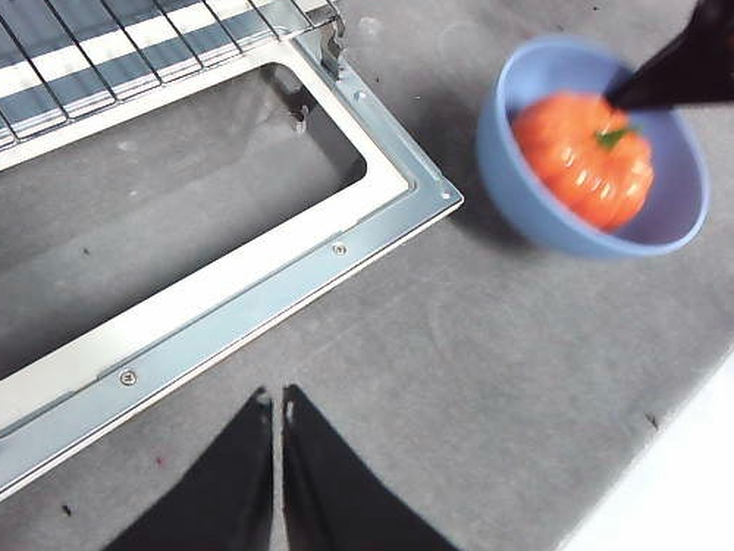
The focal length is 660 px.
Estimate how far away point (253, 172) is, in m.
0.394
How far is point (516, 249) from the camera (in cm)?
41.9
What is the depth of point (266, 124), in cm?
41.3
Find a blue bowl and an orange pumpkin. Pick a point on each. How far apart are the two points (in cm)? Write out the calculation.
Blue bowl: pixel (552, 63), depth ≈ 41.2 cm
Orange pumpkin: pixel (579, 143), depth ≈ 37.6 cm
Offset across the image ≈ 5.4 cm
Depth offset = 41.2 - 37.6 = 3.6 cm
Total distance = √(offset across the image² + depth offset²) = √(5.4² + 3.6²) = 6.5 cm
